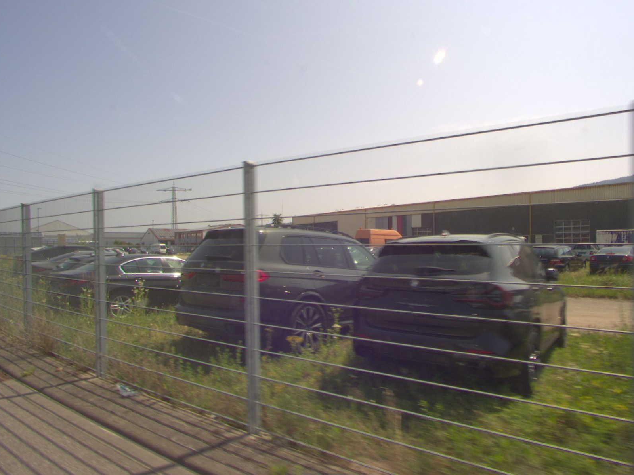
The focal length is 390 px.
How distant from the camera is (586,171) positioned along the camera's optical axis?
5.93 ft

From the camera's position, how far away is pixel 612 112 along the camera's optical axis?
1.80m

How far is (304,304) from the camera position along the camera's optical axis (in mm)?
5478

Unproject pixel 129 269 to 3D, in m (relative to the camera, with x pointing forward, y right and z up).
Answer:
(4.20, -1.96, -0.32)

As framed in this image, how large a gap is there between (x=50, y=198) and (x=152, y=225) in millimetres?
2658

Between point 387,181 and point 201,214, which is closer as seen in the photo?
point 387,181

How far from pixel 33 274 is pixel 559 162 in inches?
273

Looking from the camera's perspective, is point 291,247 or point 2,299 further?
point 2,299

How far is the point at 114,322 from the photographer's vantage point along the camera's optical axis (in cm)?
711

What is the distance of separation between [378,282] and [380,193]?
534 millimetres

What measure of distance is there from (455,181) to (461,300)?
1.64 m

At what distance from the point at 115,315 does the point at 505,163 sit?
7970 mm

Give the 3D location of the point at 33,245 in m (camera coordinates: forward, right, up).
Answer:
(6.13, -4.29, -0.12)

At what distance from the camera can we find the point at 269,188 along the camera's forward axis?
9.55ft

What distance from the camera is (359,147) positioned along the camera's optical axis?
2557 mm

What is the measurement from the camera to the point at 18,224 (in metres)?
6.45

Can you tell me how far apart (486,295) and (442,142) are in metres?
1.75

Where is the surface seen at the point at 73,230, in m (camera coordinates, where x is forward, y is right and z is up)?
(5.00, -3.01, 0.08)

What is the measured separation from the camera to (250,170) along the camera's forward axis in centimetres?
309

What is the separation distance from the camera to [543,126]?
193cm

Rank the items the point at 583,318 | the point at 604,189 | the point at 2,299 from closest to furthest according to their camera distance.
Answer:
1. the point at 2,299
2. the point at 583,318
3. the point at 604,189

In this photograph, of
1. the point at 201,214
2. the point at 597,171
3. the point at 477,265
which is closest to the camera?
the point at 597,171

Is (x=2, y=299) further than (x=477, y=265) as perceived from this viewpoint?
Yes
